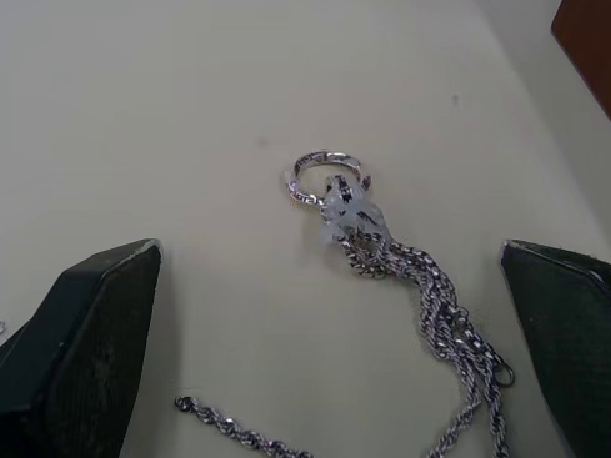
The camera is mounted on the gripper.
In the depth comparison of the spot at pixel (565, 58) and the spot at pixel (275, 346), the closer one is the spot at pixel (275, 346).
In the depth comparison of the spot at pixel (589, 321) and the spot at pixel (532, 211), the closer one is the spot at pixel (589, 321).
The spot at pixel (532, 211) and the spot at pixel (565, 58) are 0.072 m apart.
The distance from the camera to the spot at pixel (552, 256) is 0.084 m.
The distance from the camera to the spot at pixel (151, 407) comes out to 0.087 m.
The spot at pixel (275, 346) lies at a distance from the spot at pixel (582, 436) of about 0.052 m.
The distance between the lens and the spot at pixel (582, 436) is 0.077 m.
The direct distance between the spot at pixel (151, 407) and the spot at pixel (552, 256) works out to 0.073 m.
